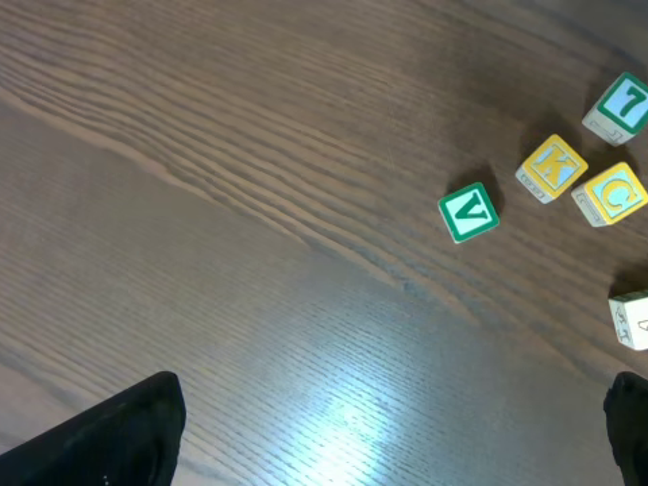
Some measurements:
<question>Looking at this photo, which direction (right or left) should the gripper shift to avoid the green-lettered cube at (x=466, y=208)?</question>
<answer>Left.</answer>
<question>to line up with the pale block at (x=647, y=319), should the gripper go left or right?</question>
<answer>Right.</answer>
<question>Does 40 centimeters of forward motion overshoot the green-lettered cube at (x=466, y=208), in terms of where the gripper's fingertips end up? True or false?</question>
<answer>True.</answer>
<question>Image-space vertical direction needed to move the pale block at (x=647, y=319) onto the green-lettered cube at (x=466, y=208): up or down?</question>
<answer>Up.</answer>
